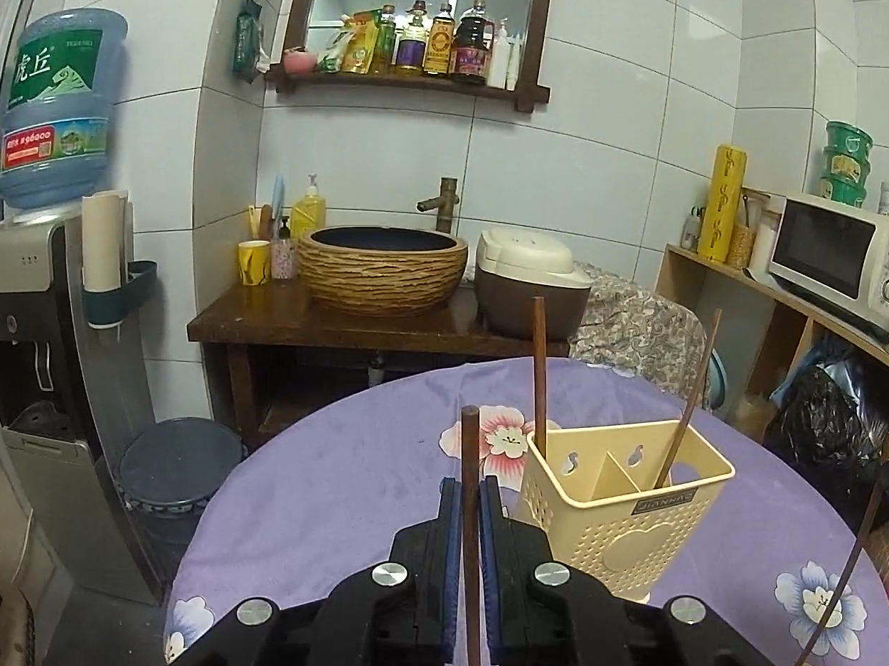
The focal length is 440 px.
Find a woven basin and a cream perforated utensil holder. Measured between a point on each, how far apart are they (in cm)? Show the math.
Woven basin: pixel (385, 272), depth: about 79.6 cm
Cream perforated utensil holder: pixel (619, 507), depth: about 23.2 cm
Gap in the image plane: about 36.9 cm
Depth gap = 79.6 - 23.2 = 56.4 cm
Distance = sqrt(gap in the image plane^2 + depth gap^2) = sqrt(36.9^2 + 56.4^2) = 67.4 cm
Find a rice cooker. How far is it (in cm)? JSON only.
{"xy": [530, 279], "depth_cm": 78.2}
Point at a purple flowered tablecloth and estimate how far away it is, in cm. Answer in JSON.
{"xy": [342, 471], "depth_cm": 43.7}
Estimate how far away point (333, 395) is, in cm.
108.6
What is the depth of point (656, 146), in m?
1.141
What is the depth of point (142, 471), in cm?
68.8
